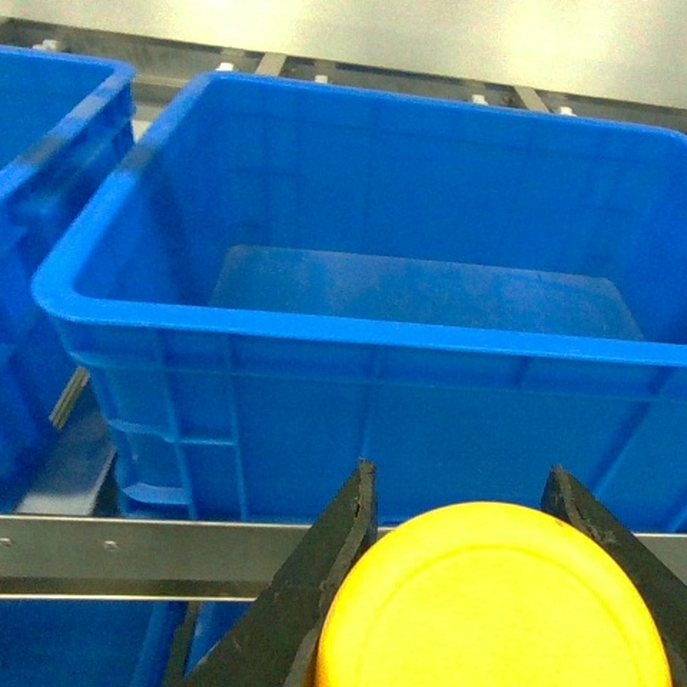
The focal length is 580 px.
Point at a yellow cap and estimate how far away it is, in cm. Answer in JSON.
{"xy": [491, 594], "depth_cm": 6.6}
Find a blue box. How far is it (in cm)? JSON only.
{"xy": [460, 294], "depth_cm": 54.1}
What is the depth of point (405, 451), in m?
0.29
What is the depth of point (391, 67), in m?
1.01
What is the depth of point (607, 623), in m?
0.06
